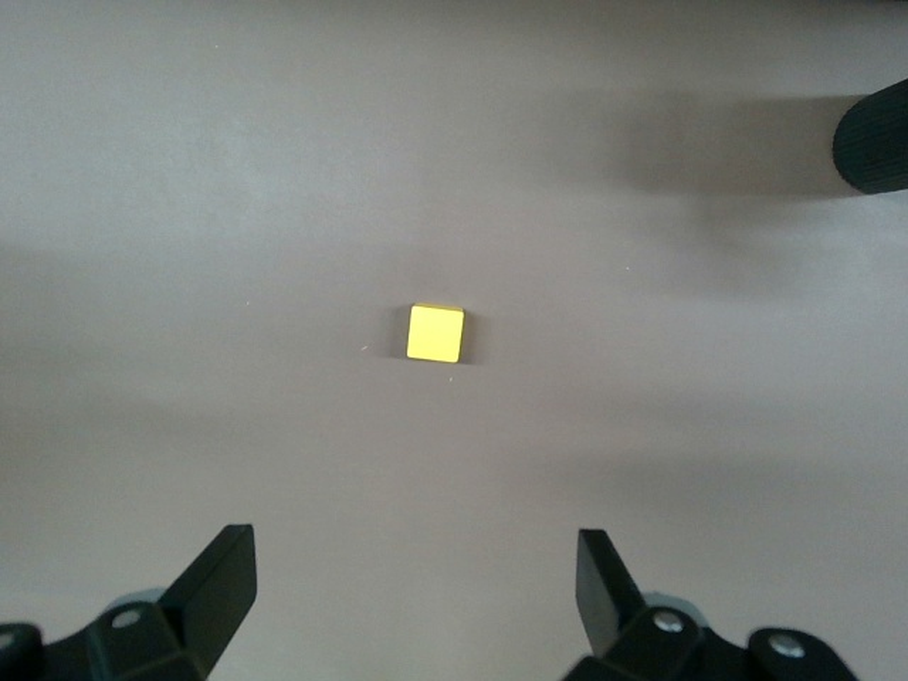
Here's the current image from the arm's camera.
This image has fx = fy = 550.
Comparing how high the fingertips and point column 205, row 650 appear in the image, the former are higher.
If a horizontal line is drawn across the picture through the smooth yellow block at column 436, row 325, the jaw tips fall below it.
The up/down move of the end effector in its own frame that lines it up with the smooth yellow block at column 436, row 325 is 3.4 centimeters up.
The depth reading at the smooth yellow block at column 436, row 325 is 52.4 centimeters.
